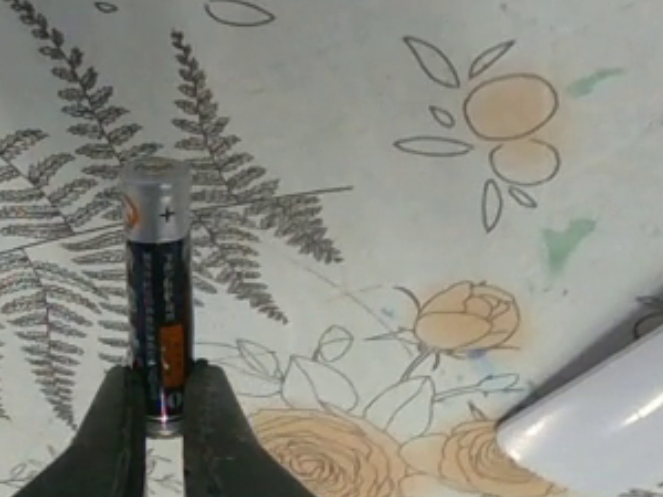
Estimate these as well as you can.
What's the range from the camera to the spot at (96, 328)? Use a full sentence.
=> The distance between the lens and the spot at (96, 328) is 7.5 inches.
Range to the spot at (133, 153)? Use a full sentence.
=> The camera sees the spot at (133, 153) at a depth of 6.2 inches.
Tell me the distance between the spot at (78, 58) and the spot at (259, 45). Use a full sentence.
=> The spot at (78, 58) and the spot at (259, 45) are 1.2 inches apart.
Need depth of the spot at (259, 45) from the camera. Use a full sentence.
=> The image puts the spot at (259, 45) at a depth of 5.6 inches.
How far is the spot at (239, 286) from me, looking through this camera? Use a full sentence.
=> Measured from the camera, the spot at (239, 286) is 6.9 inches away.
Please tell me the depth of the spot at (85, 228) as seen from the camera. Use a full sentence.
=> By my estimate, the spot at (85, 228) is 6.8 inches from the camera.
